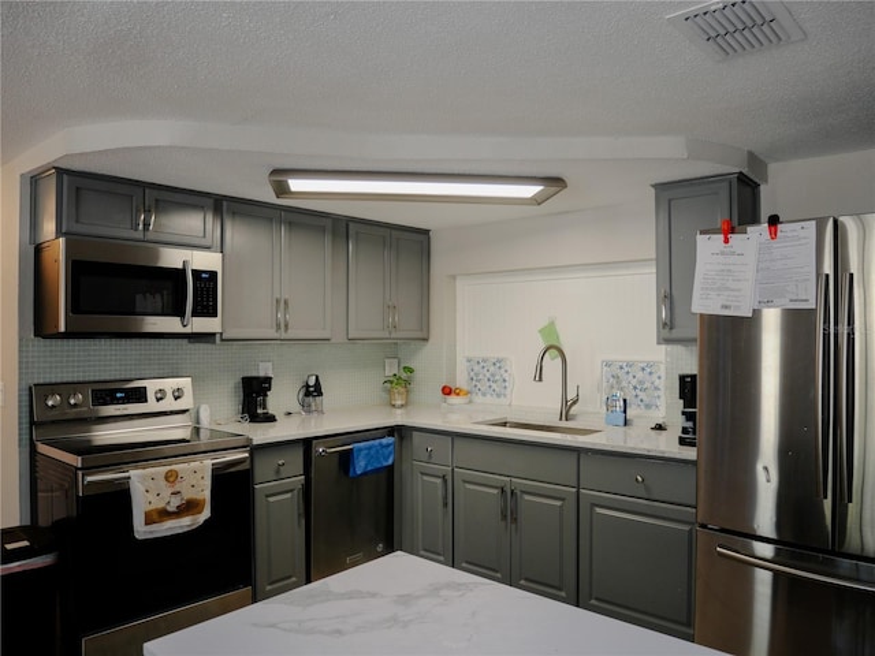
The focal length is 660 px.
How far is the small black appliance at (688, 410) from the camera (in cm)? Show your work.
Opposite edges: (687, 373), (687, 446)
Real span ≈ 32.5 cm
Span in the image = 446 - 373 = 73 px
Distance from the camera = focal length · real span / span in the image = 660 · 32.5 / 73 = 293.8 cm
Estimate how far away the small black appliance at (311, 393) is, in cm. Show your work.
Opposite edges: (310, 373), (310, 414)
Real span ≈ 24.8 cm
Span in the image = 414 - 373 = 41 px
Distance from the camera = focal length · real span / span in the image = 660 · 24.8 / 41 = 399.2 cm
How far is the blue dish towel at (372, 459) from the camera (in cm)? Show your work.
Opposite edges: (349, 462), (395, 452)
Real span ≈ 24.9 cm
Span in the image = √((395 - 349)² + (462 - 452)²) = 47 px
Distance from the camera = focal length · real span / span in the image = 660 · 24.9 / 47 = 349.7 cm
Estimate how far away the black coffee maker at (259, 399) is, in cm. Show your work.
Opposite edges: (258, 375), (258, 423)
Real span ≈ 26.4 cm
Span in the image = 423 - 375 = 48 px
Distance from the camera = focal length · real span / span in the image = 660 · 26.4 / 48 = 363.0 cm
